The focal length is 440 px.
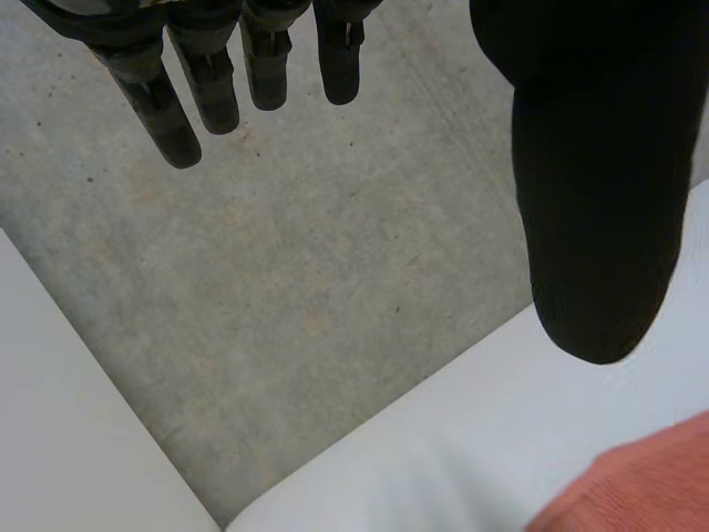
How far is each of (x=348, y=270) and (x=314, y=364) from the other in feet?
0.436

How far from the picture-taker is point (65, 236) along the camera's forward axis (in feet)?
1.837

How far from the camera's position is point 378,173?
58.2 cm

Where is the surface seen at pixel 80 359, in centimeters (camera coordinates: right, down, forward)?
(-34.4, 11.3, 54.0)

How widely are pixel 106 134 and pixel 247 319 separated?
302 millimetres

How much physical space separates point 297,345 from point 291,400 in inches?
2.96

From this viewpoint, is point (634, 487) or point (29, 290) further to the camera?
point (29, 290)

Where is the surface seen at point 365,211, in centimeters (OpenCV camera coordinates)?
(1.3, -7.8, 58.2)

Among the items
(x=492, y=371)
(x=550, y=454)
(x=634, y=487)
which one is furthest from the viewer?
(x=492, y=371)

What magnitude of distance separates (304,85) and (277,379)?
39.2cm

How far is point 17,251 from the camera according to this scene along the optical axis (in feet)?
1.821

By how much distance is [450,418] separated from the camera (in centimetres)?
47.1

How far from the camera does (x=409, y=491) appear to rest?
40.5 cm

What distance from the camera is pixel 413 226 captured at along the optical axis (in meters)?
0.586

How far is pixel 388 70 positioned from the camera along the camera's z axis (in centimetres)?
58.0

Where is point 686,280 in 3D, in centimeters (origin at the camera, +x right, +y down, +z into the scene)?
(33.3, 1.1, 43.3)

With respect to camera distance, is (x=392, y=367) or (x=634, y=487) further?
(x=392, y=367)

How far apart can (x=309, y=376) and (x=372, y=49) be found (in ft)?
1.462

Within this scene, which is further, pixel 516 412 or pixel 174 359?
pixel 174 359

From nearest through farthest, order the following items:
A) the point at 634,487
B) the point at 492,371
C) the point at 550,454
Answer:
the point at 634,487
the point at 550,454
the point at 492,371

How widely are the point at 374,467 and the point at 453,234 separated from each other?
309 millimetres

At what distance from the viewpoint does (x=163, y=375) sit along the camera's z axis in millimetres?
572

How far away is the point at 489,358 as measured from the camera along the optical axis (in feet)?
1.758
